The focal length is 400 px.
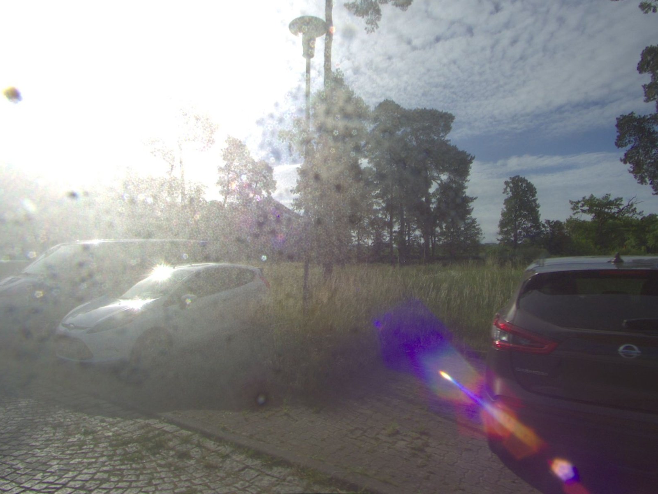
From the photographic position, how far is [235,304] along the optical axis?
24.0ft

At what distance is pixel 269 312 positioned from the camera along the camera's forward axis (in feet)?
21.2

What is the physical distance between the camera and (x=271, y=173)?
6780 cm

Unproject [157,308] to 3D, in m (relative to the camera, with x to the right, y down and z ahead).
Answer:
(-2.58, 0.88, 6.00)

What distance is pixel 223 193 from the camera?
68412 millimetres

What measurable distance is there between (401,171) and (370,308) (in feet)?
140

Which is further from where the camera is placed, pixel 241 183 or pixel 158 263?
pixel 241 183

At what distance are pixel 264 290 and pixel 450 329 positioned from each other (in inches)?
144

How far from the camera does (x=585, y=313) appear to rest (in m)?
3.97

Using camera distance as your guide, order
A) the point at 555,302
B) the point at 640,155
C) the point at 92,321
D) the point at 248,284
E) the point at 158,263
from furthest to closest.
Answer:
the point at 640,155 → the point at 158,263 → the point at 248,284 → the point at 92,321 → the point at 555,302

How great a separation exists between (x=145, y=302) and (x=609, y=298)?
5663 mm

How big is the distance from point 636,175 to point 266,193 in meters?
49.2

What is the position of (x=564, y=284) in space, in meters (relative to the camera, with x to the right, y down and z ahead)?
(1.65, 0.25, 2.86)

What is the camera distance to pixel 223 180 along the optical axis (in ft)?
232

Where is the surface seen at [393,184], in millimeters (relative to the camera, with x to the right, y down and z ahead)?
(8033, -7462, 50517)

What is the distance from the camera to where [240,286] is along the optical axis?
297 inches

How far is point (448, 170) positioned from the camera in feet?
161

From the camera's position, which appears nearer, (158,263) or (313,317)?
(313,317)

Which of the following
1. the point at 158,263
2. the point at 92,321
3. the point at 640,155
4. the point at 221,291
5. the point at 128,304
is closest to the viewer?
the point at 92,321

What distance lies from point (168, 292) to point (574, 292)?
5.33m

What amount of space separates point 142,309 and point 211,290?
170 cm

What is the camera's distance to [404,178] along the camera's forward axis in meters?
47.1

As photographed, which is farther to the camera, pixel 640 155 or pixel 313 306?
pixel 640 155
